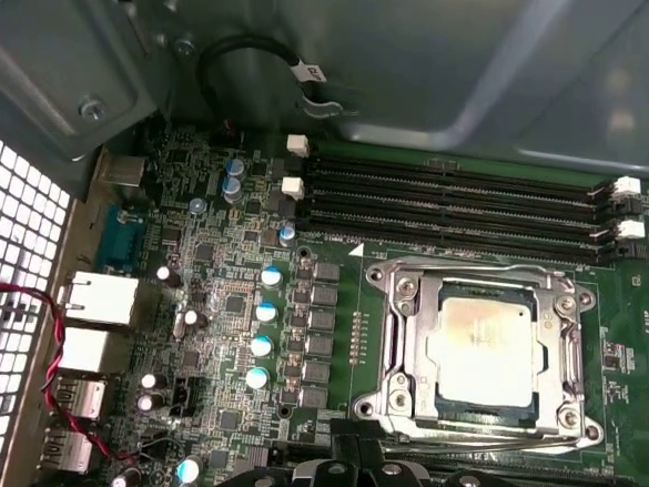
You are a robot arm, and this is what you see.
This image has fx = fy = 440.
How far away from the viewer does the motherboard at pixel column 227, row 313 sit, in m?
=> 0.184 m
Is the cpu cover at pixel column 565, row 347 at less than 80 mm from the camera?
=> no
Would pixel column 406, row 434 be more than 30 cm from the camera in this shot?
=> no
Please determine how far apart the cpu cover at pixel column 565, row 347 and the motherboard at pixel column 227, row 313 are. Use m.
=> 0.142 m
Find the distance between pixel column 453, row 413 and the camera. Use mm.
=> 175 mm
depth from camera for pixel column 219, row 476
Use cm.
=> 16.5 cm
